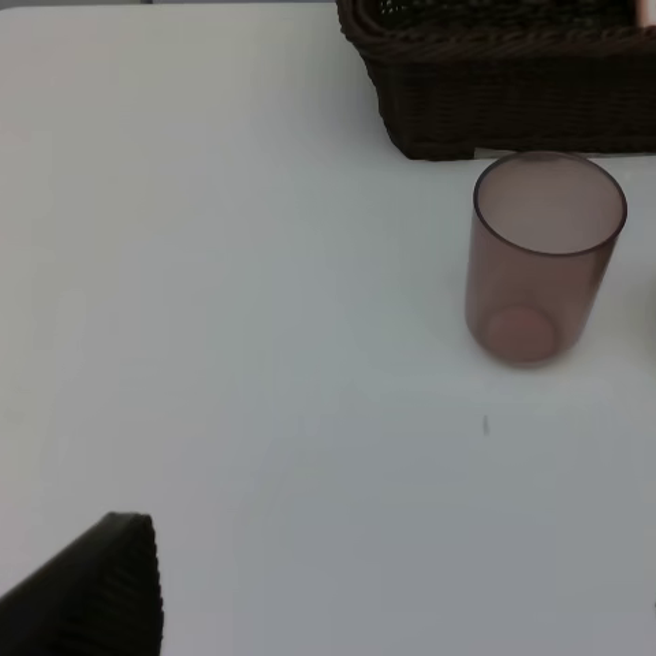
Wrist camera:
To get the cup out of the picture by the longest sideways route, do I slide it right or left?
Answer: left
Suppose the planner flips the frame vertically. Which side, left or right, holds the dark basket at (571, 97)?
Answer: right
